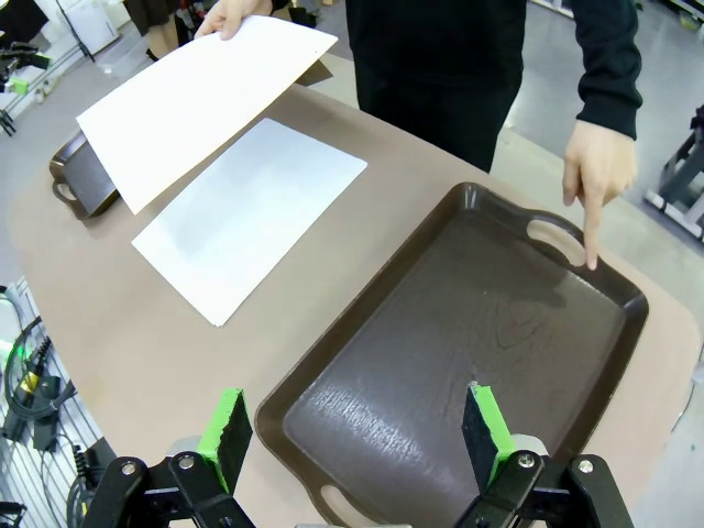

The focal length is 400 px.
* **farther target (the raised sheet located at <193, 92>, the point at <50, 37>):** the point at <50, 37>
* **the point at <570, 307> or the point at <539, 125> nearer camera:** the point at <570, 307>
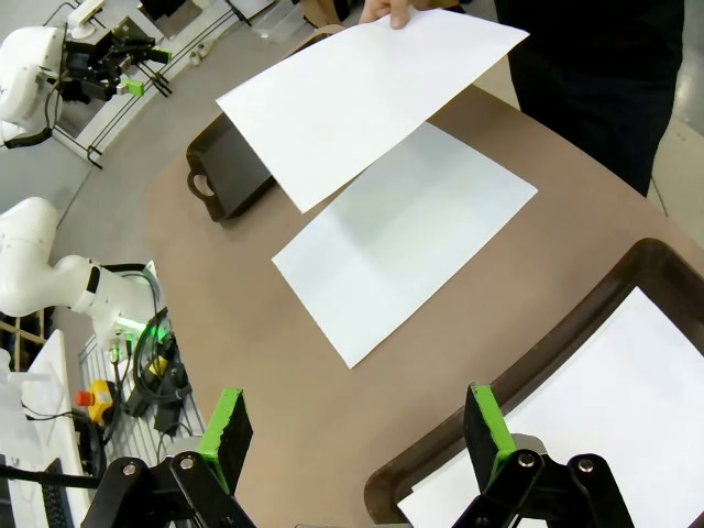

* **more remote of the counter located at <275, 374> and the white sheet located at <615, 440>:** the counter
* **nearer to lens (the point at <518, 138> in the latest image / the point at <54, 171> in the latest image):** the point at <518, 138> in the latest image
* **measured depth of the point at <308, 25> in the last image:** 2.720 m
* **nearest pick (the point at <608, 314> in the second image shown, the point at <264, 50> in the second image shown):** the point at <608, 314> in the second image shown
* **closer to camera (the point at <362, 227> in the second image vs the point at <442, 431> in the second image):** the point at <442, 431> in the second image
